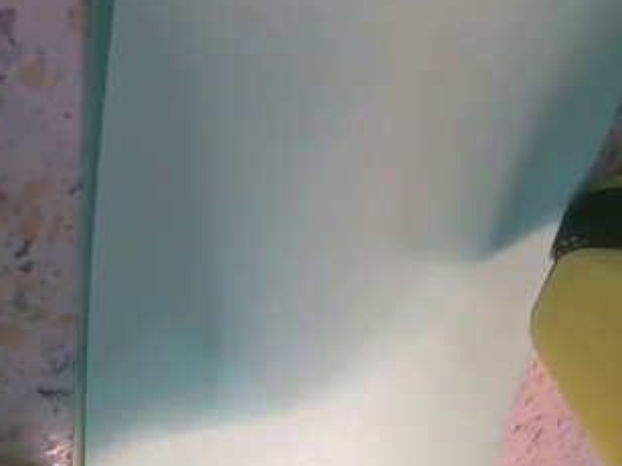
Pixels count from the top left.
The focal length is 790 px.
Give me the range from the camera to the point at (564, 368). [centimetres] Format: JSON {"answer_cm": 11.2}
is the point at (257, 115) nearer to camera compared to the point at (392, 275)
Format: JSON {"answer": true}
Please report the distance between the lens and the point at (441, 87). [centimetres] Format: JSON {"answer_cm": 10.1}
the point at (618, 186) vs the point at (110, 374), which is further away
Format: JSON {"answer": "point at (618, 186)"}
